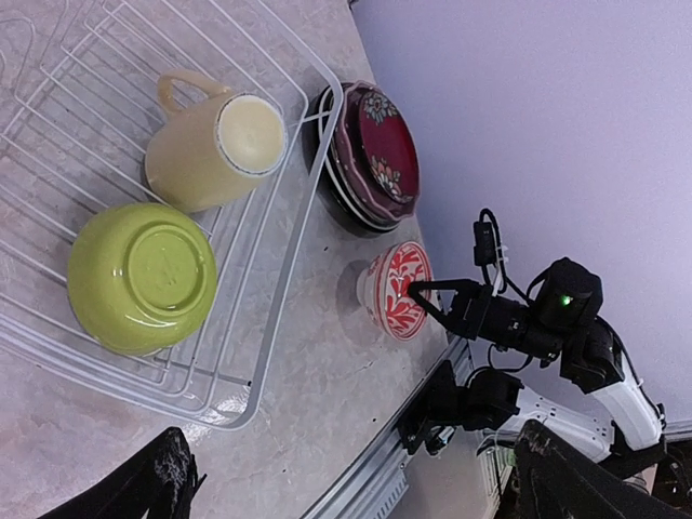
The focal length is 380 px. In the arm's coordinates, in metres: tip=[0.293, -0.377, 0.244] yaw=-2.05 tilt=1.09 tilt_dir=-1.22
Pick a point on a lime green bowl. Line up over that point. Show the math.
Lime green bowl: pixel (143, 265)
Where the gripper would land: (105, 384)
Error right in the image ~ 0.000 m
Error up in the image ~ 0.078 m
Image right, in the arm's axes = (cos(yaw), sin(yaw)) = (cos(-2.05), sin(-2.05)) = (-0.461, -0.887)
Image up, in the arm's axes = (-sin(yaw), cos(yaw)) = (0.887, -0.461)
Move = error right * image right + error up * image up = 0.000 * (-0.461, -0.887) + 0.078 * (0.887, -0.461) = (0.069, -0.036) m
Target = tip + move = (0.293, -0.377) + (0.069, -0.036) = (0.362, -0.413) m
Distance to move = sqrt(0.069**2 + (-0.036)**2) = 0.078 m
Lined up already (within 0.02 m)? 0.078 >= 0.02, so no
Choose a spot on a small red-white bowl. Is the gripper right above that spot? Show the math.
Small red-white bowl: pixel (383, 283)
Where the gripper would land: (105, 384)
Error right in the image ~ 0.281 m
Error up in the image ~ 0.109 m
Image right, in the arm's axes = (cos(yaw), sin(yaw)) = (cos(-2.05), sin(-2.05)) = (-0.461, -0.887)
Image up, in the arm's axes = (-sin(yaw), cos(yaw)) = (0.887, -0.461)
Move = error right * image right + error up * image up = 0.281 * (-0.461, -0.887) + 0.109 * (0.887, -0.461) = (-0.033, -0.299) m
Target = tip + move = (0.293, -0.377) + (-0.033, -0.299) = (0.260, -0.676) m
Distance to move = sqrt((-0.033)**2 + (-0.299)**2) = 0.301 m
Lined up (within 0.02 m)? 0.301 >= 0.02, so no
